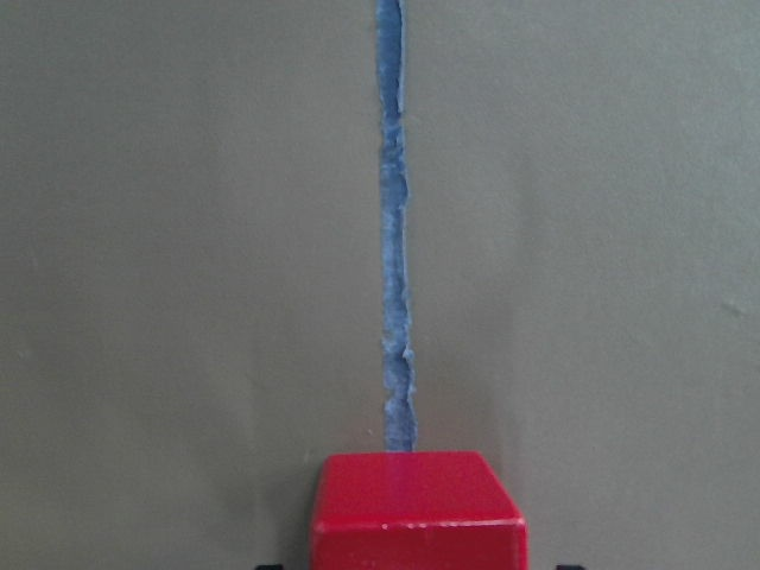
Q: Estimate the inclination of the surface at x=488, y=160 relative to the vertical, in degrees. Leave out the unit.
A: 90
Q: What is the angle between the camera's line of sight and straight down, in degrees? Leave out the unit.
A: 2
